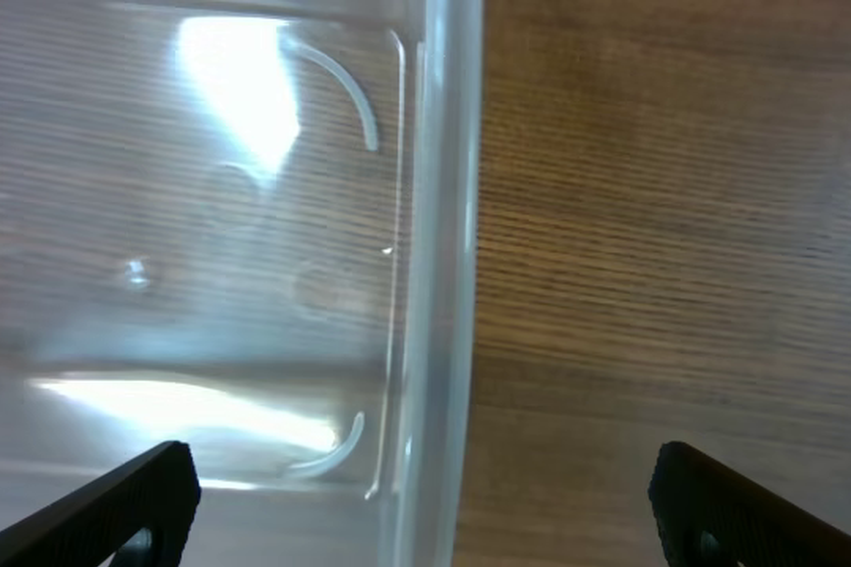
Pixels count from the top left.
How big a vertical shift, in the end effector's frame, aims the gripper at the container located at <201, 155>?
3.8cm up
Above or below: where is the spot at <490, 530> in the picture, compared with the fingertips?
below
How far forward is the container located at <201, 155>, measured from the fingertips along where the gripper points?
~9.1cm
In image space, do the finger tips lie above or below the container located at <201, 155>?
below
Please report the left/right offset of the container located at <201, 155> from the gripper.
7.1cm to the left
